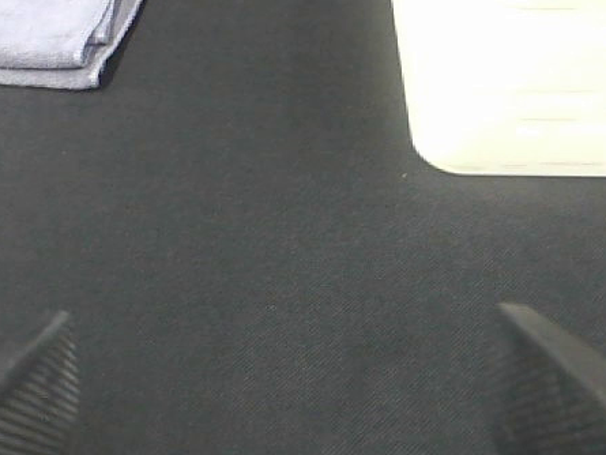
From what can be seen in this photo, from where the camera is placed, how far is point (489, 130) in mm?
395

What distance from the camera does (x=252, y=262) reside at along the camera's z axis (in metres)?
0.394

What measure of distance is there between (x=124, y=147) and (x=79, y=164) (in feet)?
0.099

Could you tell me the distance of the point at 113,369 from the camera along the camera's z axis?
35.3cm

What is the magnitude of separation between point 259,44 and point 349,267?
204 millimetres

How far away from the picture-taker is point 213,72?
485 millimetres

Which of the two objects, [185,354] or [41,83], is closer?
[185,354]

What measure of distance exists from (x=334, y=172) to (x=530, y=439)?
0.335m

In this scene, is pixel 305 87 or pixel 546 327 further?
pixel 305 87

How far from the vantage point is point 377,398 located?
1.156 ft

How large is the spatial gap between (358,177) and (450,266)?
0.265ft

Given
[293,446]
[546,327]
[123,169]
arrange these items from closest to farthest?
[546,327]
[293,446]
[123,169]

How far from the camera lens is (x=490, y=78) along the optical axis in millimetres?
361

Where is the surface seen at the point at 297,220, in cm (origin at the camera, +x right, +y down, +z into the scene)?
(-0.3, -0.5, 41.2)

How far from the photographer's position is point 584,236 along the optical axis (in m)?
0.416

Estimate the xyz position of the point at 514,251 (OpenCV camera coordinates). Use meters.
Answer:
(0.123, 0.013, 0.407)

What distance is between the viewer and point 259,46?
0.504 meters

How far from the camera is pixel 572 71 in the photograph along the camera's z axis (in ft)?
1.164

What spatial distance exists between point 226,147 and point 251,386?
16.3cm

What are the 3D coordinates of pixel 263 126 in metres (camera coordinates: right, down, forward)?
(-0.027, -0.069, 0.456)

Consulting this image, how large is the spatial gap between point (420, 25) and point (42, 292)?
0.269m

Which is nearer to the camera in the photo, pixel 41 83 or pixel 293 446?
pixel 293 446

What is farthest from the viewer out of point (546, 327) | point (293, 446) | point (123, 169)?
point (123, 169)
